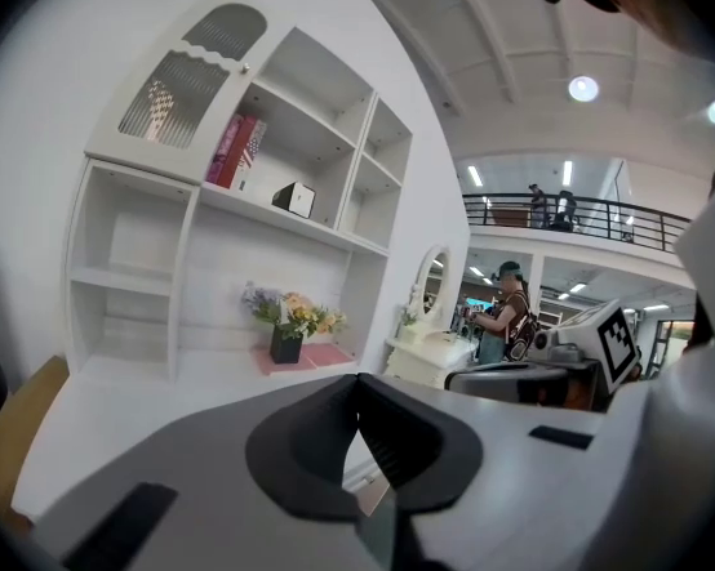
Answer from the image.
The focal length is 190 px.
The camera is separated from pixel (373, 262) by 88 cm.
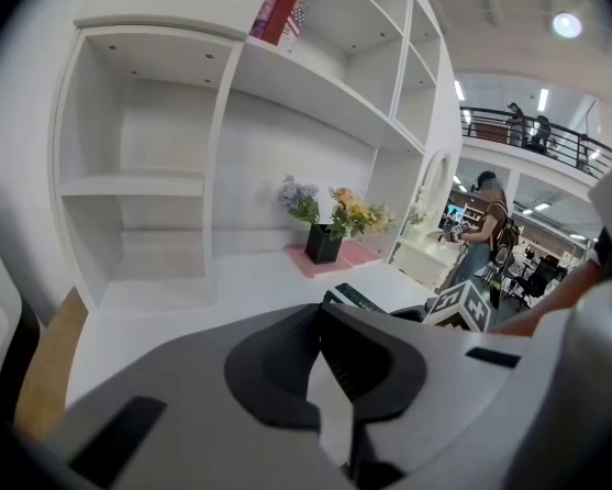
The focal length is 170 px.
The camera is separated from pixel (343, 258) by 67 cm.
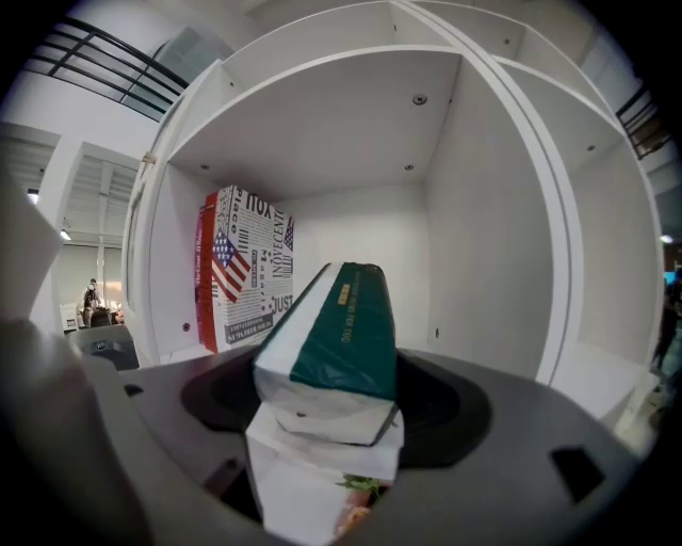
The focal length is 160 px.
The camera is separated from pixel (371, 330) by 10 cm.
